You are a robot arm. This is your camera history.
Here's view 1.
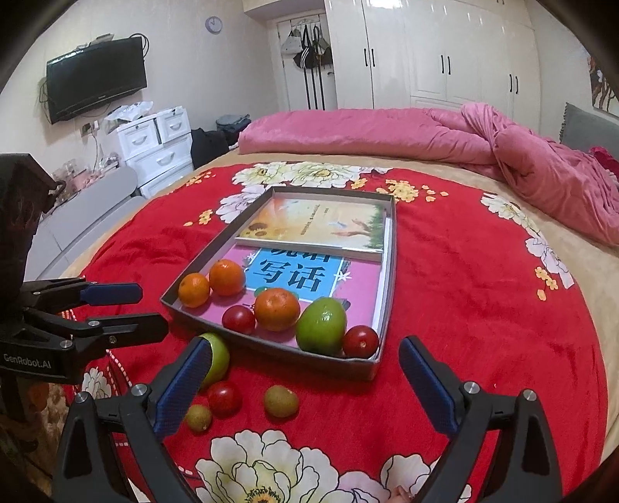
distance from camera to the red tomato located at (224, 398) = 16.1 cm
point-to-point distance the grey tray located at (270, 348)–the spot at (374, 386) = 8.9 cm
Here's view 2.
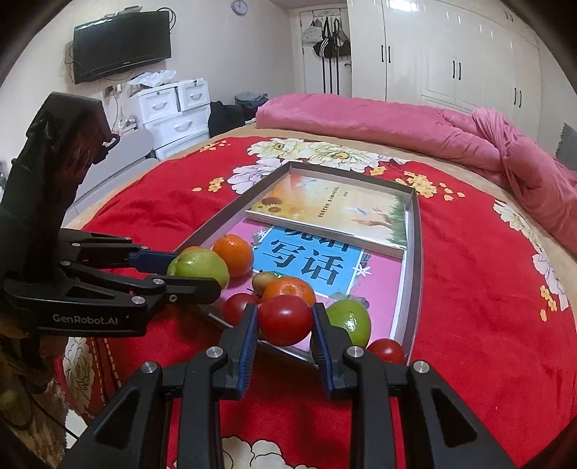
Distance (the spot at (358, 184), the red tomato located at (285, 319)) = 29.8 cm
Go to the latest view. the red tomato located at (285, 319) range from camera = 10.2 cm
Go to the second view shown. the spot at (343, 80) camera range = 234.7 cm
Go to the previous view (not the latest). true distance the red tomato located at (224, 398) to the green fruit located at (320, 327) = 9.7 cm
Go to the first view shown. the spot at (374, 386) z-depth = 16.9 cm
